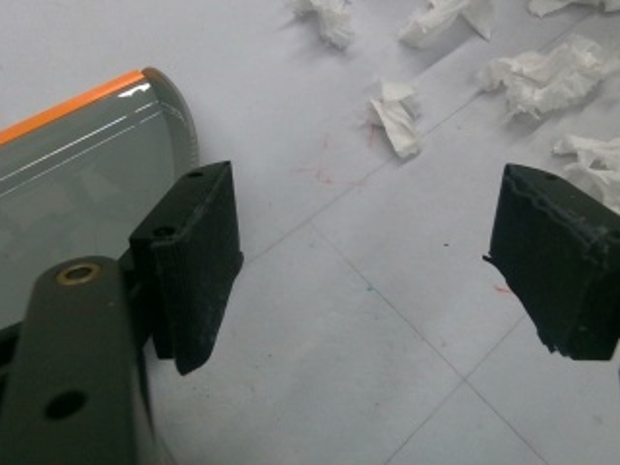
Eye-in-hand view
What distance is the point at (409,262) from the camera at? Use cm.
17.8 centimeters

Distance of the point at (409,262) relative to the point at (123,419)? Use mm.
141 millimeters

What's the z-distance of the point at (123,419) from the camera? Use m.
0.053 meters

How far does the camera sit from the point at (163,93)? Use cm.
22.4 centimeters

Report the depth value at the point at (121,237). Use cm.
19.1 centimeters

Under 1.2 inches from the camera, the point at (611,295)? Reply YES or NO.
NO

